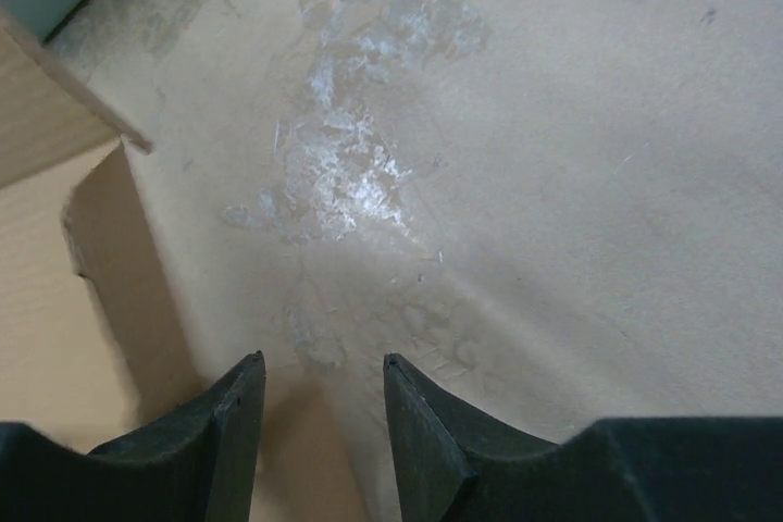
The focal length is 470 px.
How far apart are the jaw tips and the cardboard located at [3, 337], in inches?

4.6in

